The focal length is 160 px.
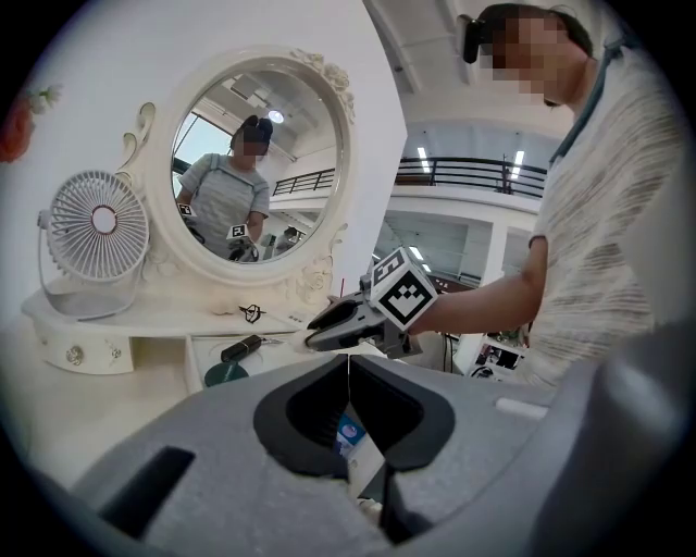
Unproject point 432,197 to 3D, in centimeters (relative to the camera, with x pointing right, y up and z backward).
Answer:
(142.1, 132.0, -248.3)

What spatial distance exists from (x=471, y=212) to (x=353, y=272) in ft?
8.168

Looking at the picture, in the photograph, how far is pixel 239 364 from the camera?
19.5cm

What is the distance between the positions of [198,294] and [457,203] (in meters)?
3.091

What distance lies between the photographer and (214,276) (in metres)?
0.285

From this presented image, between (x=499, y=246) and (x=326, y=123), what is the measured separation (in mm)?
2587

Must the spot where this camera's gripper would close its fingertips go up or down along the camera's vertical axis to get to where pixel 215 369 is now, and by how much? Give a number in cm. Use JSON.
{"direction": "down", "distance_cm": 6.4}

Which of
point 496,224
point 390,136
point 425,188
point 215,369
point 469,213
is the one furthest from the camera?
point 425,188

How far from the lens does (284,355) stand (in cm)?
26.5

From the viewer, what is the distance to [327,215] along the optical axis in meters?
0.527

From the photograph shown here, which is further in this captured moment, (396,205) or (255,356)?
(396,205)

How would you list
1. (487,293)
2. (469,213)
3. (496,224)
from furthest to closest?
(469,213)
(496,224)
(487,293)

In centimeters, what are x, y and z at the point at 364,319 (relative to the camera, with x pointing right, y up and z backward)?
(2.1, -6.0, -21.5)

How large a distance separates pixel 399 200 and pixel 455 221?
41.74 inches

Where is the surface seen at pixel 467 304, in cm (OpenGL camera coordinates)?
(16.8, -4.2, -20.3)

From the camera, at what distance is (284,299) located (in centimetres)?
45.8

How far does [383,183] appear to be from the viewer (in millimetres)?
794

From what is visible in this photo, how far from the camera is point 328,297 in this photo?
0.629 metres

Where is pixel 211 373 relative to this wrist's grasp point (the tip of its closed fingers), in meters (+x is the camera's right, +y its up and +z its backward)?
(-0.172, -0.065, -0.035)

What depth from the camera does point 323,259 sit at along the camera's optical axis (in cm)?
54.3

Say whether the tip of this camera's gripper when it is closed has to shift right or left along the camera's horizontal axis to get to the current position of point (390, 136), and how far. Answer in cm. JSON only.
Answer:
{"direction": "right", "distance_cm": 22.2}

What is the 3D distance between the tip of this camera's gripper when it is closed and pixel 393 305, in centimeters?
9.3

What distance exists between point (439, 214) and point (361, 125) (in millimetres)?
2430

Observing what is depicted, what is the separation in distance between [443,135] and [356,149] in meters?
4.621

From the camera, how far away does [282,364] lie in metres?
0.237

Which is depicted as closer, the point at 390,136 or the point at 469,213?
the point at 390,136
